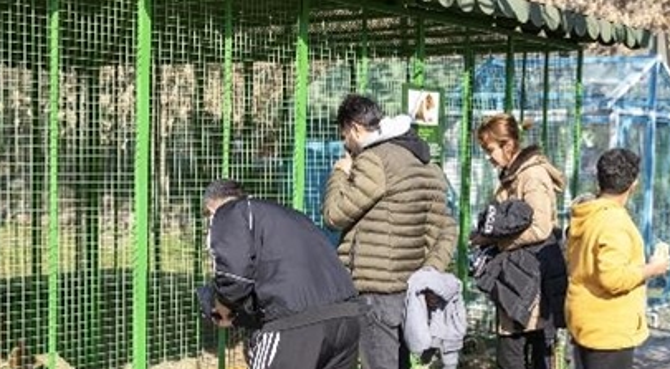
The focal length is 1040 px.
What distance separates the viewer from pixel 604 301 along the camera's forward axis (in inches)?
207

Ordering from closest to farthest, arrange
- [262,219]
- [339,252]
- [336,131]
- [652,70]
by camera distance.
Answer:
[262,219] → [339,252] → [336,131] → [652,70]

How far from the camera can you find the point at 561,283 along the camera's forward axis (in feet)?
20.9

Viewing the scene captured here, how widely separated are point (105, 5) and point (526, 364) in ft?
10.8

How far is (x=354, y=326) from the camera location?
4.66 metres

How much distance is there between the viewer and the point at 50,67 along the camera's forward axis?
461cm

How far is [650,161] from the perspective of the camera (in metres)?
12.0

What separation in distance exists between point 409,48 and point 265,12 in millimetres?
1371

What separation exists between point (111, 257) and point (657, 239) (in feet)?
27.2

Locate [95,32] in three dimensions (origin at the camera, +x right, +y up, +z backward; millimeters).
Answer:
(-1184, 751, -5102)

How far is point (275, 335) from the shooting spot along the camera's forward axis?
14.5 feet

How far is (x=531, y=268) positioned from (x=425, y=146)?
1254 mm

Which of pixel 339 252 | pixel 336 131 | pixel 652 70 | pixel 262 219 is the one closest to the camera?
pixel 262 219

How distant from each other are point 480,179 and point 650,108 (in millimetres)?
4114

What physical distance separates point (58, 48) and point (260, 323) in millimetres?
1542

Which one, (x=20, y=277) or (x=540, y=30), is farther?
(x=540, y=30)

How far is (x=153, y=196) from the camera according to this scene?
5.98 meters

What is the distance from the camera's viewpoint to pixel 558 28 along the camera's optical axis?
24.5ft

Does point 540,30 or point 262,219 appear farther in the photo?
point 540,30

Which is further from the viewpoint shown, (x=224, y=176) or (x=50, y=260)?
(x=224, y=176)

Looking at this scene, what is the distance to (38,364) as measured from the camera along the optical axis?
17.0 feet

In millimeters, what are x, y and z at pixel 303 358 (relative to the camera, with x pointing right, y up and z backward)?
(-135, -749, -4448)

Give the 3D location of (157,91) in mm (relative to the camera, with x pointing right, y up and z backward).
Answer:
(-1004, 526, -5869)
